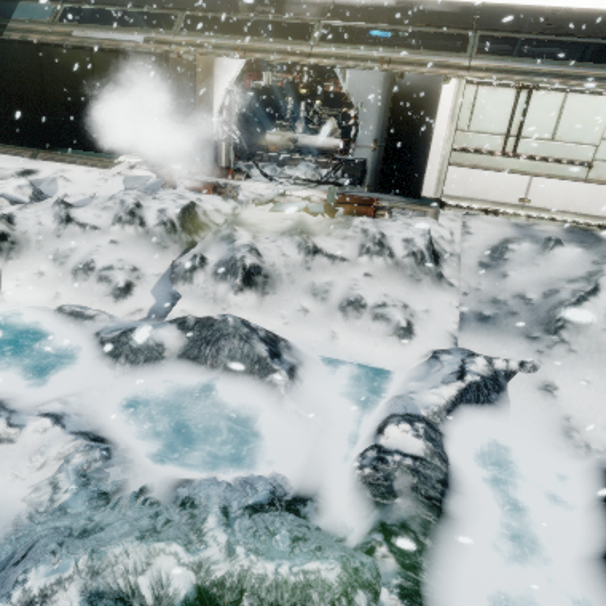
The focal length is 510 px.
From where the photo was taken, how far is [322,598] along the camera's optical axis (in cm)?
429

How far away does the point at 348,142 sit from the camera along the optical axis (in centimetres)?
1191

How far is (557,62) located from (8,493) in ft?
41.4

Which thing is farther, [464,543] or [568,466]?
[568,466]

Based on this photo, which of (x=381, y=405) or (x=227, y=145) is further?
(x=227, y=145)

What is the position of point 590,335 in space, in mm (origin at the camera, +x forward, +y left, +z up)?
(8339, -4558, -513)

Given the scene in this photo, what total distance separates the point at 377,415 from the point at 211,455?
7.52ft

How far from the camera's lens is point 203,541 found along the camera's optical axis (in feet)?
15.0

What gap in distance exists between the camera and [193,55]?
487 inches

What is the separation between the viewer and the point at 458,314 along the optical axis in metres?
9.20

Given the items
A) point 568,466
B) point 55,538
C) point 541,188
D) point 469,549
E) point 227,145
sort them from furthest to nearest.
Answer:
point 227,145 → point 541,188 → point 568,466 → point 469,549 → point 55,538

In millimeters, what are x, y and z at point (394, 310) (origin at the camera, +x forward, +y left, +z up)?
(8698, -1530, -114)

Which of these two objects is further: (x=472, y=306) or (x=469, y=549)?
(x=472, y=306)

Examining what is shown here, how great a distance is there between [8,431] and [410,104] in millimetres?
10252

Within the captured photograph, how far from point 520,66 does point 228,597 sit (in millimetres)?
11598

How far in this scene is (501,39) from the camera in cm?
1623

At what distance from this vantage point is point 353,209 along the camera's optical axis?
11.3 metres

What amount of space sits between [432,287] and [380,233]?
1.41 meters

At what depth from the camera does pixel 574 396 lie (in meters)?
7.54

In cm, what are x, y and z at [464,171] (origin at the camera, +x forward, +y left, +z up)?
(1192, -371, 304)

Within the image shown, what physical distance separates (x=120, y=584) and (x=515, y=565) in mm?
3957

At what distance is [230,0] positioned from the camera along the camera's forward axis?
13.7 m

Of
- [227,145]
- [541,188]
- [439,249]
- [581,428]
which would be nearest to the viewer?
[581,428]
